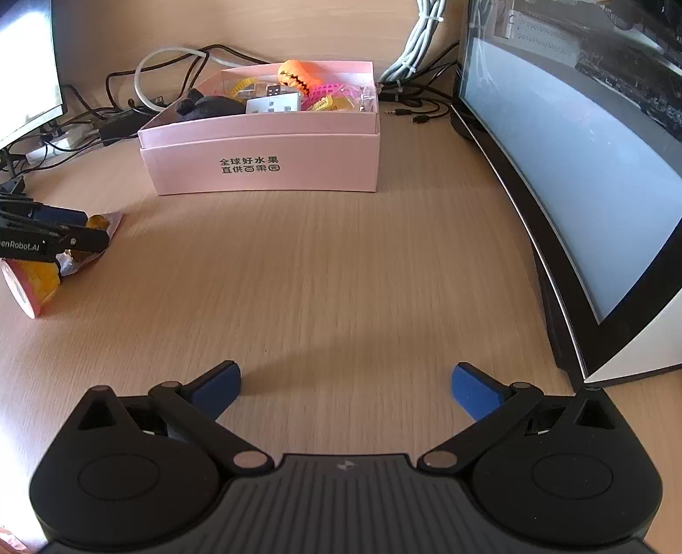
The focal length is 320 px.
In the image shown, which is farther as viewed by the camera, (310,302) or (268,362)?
(310,302)

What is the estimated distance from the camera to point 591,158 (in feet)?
0.408

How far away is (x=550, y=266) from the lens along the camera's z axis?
161mm

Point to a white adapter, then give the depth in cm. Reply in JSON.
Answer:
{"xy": [273, 104], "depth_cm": 24.2}

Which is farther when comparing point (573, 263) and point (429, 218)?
point (429, 218)

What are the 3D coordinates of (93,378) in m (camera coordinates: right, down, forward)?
(-0.147, 0.058, 0.141)

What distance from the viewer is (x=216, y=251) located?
0.205m

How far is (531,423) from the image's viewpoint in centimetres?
6.8

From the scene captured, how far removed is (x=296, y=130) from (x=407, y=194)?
0.323 ft

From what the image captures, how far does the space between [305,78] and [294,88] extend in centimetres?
5.7

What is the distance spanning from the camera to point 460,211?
0.758 ft

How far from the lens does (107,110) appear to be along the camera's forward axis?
0.388 metres

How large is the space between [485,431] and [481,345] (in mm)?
104

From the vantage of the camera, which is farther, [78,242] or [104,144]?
[104,144]

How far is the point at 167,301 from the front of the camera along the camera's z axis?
0.586 ft

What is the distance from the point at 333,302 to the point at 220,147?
0.483 feet

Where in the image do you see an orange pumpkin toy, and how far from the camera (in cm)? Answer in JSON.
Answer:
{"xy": [297, 77], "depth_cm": 31.4}

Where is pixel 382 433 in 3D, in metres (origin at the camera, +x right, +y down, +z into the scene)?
(0.018, 0.069, 0.130)

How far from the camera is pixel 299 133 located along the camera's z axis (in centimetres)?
20.8
